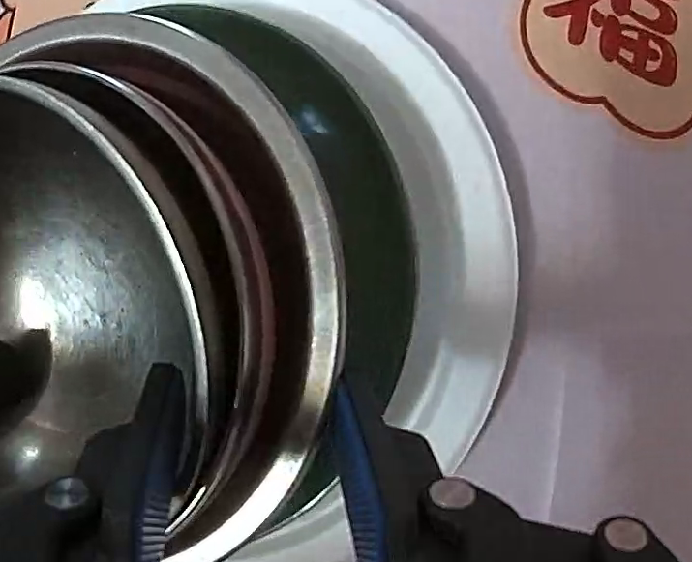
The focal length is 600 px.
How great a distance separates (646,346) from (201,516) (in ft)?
0.458

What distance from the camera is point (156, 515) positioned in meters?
0.082

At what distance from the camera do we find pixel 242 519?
0.118m

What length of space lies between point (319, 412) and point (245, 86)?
0.237ft

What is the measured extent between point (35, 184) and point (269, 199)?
2.29 inches

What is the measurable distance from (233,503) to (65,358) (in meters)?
0.060

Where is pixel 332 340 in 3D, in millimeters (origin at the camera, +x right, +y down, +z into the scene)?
(-3, 12, 121)

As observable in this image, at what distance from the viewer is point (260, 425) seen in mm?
119

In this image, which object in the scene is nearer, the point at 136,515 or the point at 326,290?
the point at 136,515

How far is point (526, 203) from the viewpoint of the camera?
182 mm

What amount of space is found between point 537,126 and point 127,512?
16.4 cm

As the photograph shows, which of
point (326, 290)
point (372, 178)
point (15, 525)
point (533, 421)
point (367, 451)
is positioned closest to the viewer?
point (15, 525)

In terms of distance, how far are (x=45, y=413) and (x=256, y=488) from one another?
64 millimetres

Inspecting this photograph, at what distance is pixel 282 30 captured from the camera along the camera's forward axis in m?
0.170

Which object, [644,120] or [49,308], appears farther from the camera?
[644,120]

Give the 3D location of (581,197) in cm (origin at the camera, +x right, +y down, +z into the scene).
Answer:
(7.6, -2.5, 17.8)

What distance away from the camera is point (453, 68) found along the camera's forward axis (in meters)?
0.189

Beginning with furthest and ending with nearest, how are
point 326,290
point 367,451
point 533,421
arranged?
1. point 533,421
2. point 326,290
3. point 367,451

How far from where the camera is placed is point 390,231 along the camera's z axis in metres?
0.152

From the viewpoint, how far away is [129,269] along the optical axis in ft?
0.412

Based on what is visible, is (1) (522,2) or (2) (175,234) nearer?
(2) (175,234)

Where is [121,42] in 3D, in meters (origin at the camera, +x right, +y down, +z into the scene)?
(-0.055, -0.060, 0.131)

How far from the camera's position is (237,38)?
6.32 inches
